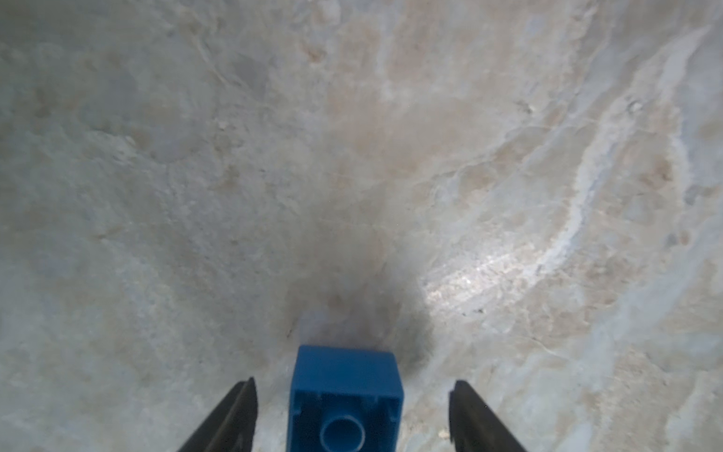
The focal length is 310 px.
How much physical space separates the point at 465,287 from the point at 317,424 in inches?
2.44

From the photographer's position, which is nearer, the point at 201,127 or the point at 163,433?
the point at 201,127

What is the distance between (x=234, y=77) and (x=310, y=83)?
0.073 feet

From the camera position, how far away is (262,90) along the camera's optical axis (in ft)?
0.301

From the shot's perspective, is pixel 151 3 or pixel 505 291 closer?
pixel 151 3

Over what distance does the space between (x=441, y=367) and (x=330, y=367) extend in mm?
43

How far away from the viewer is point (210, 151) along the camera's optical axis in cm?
9.4

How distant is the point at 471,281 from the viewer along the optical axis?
10.9 cm

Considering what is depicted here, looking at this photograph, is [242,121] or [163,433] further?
[163,433]

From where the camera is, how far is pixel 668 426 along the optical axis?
0.126 metres

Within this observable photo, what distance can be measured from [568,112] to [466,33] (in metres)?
0.039

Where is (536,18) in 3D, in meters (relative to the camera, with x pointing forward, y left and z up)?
(0.093, -0.051, 0.057)

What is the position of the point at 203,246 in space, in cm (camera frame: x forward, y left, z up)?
(10.0, 5.1, -0.6)

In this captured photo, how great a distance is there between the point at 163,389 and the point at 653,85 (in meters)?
0.185

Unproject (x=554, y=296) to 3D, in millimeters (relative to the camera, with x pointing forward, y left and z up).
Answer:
(112, -67, -23)

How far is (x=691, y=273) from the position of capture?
0.371 feet

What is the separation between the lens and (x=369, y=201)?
0.101m

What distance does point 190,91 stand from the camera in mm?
90

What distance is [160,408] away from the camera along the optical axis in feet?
0.364

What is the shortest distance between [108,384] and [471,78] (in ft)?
0.502

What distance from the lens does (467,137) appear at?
9.8 cm
